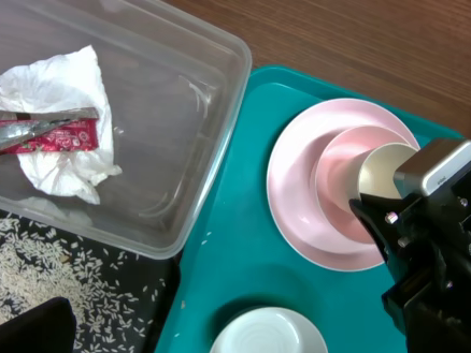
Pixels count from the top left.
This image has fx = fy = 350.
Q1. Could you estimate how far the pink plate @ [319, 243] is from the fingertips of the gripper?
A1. 29.8 centimetres

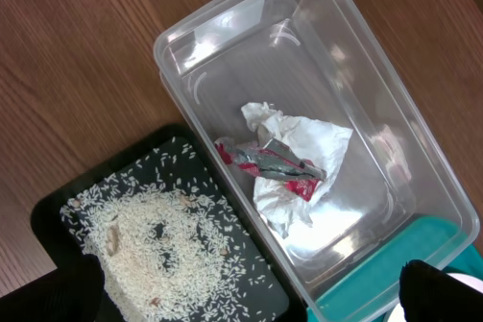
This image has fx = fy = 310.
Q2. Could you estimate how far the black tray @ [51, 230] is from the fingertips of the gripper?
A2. 33.1 centimetres

